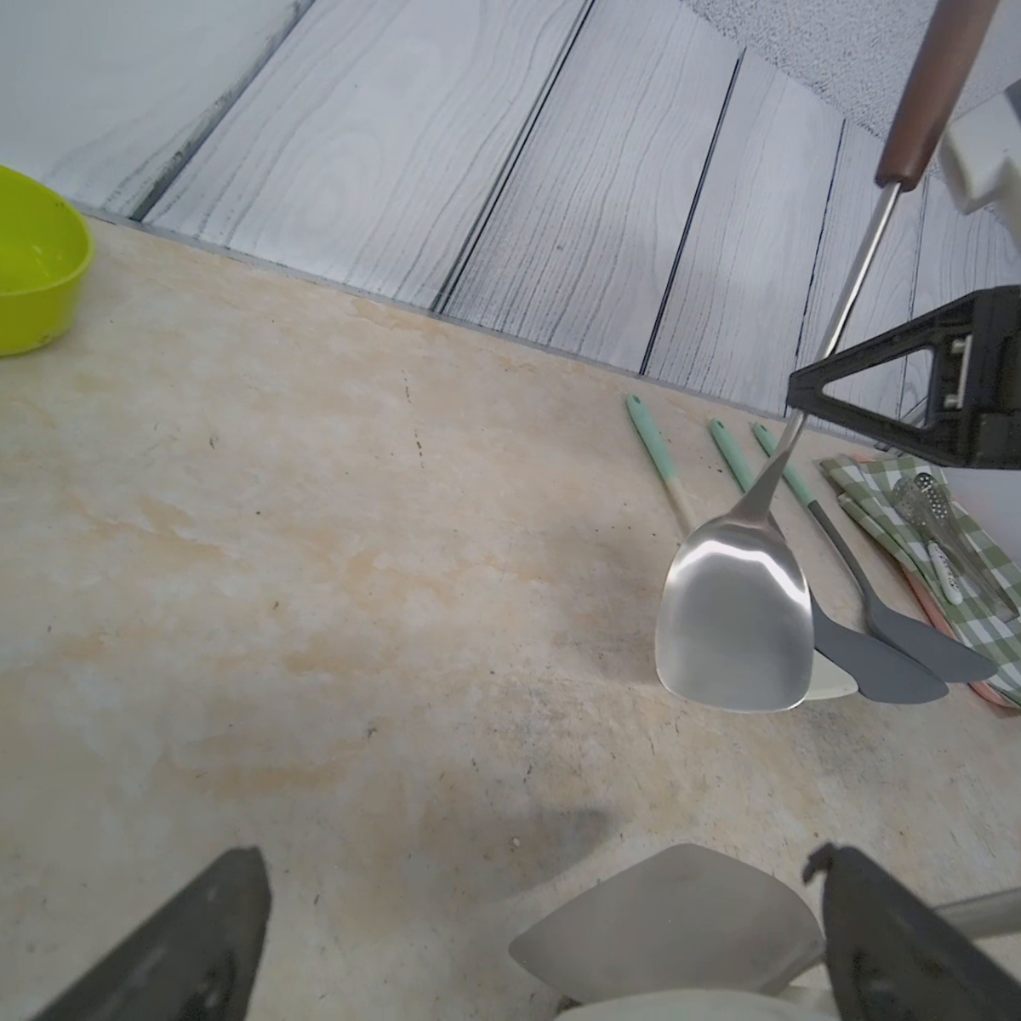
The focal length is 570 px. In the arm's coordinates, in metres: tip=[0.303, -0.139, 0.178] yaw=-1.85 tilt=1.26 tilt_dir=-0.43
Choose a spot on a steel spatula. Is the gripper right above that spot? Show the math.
Steel spatula: pixel (732, 618)
Where the gripper would land: (325, 997)
Offset right in the image ≈ 0.144 m
Offset up in the image ≈ 0.136 m
Image right, in the arm's axes = (cos(yaw), sin(yaw)) = (cos(-1.85), sin(-1.85)) = (-0.276, -0.961)
Image up, in the arm's axes = (-sin(yaw), cos(yaw)) = (0.961, -0.276)
Move = offset right × image right + offset up × image up = 0.144 × (-0.276, -0.961) + 0.136 × (0.961, -0.276) = (0.091, -0.176) m
Target = tip + move = (0.303, -0.139) + (0.091, -0.176) = (0.394, -0.315) m
Length of the move = √(0.091² + (-0.176)²) = 0.198 m
Lined up (within 0.02 m)? 0.198 ≥ 0.02, so no
